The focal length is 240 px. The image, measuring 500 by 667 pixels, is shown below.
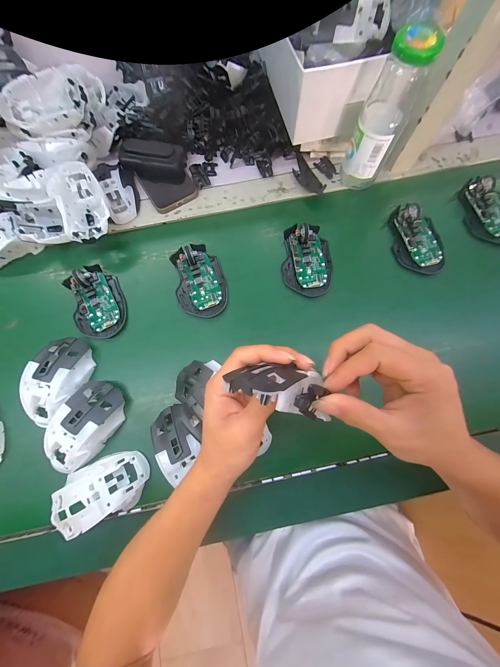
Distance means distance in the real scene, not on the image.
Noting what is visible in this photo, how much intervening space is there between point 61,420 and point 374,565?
42.5 cm

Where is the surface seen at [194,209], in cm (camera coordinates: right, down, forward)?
(-9.2, -20.5, 39.5)

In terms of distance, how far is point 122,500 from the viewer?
0.27 m

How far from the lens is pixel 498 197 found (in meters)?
0.37

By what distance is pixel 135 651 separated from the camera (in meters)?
0.22

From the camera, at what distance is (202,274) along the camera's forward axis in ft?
1.17

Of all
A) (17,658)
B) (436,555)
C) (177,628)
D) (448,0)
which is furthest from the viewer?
(177,628)

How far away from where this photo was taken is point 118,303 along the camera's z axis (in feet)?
1.16

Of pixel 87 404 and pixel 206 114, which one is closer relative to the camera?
pixel 87 404

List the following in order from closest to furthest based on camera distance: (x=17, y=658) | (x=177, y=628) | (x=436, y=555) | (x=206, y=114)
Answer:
(x=206, y=114) < (x=436, y=555) < (x=17, y=658) < (x=177, y=628)

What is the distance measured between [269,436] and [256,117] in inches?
19.64

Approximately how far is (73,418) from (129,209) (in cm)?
31.6

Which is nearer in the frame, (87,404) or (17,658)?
(87,404)

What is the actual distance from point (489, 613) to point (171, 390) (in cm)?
66.0

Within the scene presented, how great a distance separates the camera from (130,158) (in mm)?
390

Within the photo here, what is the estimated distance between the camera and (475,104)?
0.35 meters

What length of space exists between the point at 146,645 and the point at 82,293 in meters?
0.40

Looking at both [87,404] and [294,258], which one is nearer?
[87,404]

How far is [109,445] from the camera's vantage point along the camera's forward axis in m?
0.31

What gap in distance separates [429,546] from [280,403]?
1.985 ft

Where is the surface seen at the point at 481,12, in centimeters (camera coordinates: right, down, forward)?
(22.7, -31.4, 23.4)

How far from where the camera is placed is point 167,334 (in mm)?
342

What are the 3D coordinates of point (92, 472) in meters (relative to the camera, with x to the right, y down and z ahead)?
(-0.184, 0.163, 0.279)
